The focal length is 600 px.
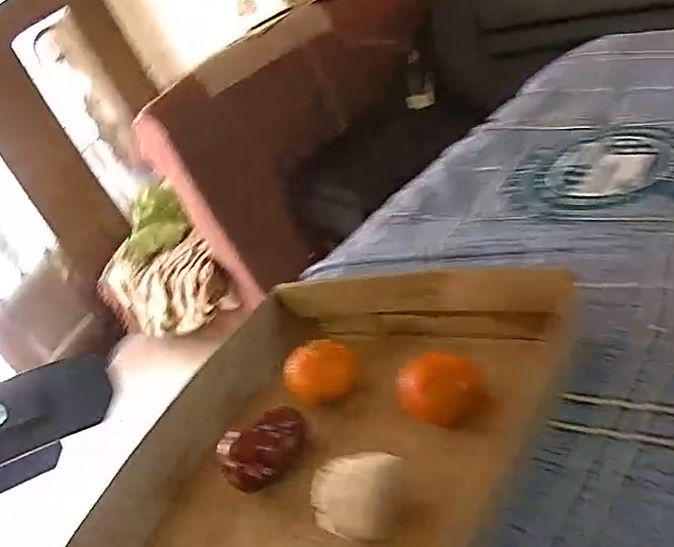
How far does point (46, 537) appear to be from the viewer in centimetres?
195.7

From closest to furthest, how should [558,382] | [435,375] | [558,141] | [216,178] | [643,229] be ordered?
[558,382], [435,375], [643,229], [558,141], [216,178]

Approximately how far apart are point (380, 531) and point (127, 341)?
3.042 metres

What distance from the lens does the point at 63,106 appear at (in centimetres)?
309.0

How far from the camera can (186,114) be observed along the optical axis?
1.447 meters

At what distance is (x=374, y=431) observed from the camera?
273 mm

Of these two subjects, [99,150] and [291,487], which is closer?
[291,487]

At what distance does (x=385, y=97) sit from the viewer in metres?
1.720

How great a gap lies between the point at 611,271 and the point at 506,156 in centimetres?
20.6

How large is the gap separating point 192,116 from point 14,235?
204.8 centimetres

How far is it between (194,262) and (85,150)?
1737 mm

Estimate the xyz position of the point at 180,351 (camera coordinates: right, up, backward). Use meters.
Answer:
(-0.675, -0.300, -2.495)

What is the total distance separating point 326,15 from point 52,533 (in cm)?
196.8

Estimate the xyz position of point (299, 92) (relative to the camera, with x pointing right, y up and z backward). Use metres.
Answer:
(-0.121, 0.495, -1.596)

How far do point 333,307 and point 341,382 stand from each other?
2.60 inches

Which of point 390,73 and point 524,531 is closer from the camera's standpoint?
point 524,531

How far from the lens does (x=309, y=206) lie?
1.570 m

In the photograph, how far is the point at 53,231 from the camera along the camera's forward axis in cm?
304.4

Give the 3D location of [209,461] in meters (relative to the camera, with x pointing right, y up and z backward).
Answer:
(-0.075, -0.101, -0.325)

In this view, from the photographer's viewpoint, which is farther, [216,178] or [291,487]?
[216,178]

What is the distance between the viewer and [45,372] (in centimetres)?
13.6

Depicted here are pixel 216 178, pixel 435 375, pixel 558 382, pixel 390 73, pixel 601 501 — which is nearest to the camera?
pixel 601 501

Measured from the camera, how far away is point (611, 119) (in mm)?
445
